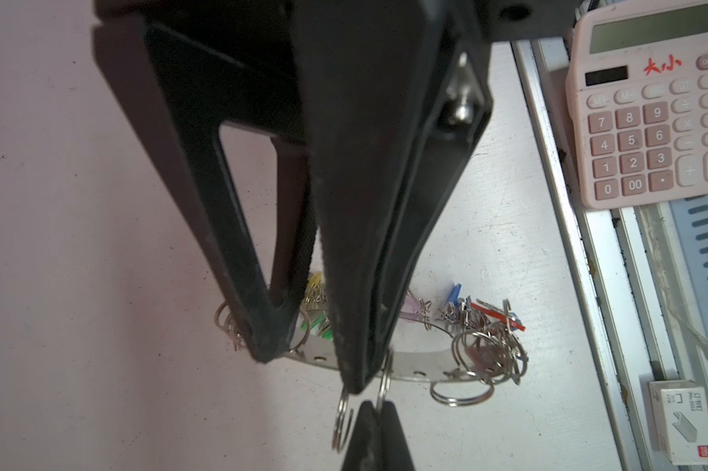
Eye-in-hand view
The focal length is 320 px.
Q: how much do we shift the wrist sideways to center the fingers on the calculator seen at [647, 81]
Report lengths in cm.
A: The off-center distance of the calculator seen at [647, 81] from the gripper centerline is 21.8 centimeters to the right.
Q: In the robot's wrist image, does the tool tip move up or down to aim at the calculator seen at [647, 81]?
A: To face the calculator seen at [647, 81] head-on, the arm should shift in its camera frame up.
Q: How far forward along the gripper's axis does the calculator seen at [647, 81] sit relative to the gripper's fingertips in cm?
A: Moving straight along its axis, the tool tip reaches the level of the calculator seen at [647, 81] after 22.1 centimeters.
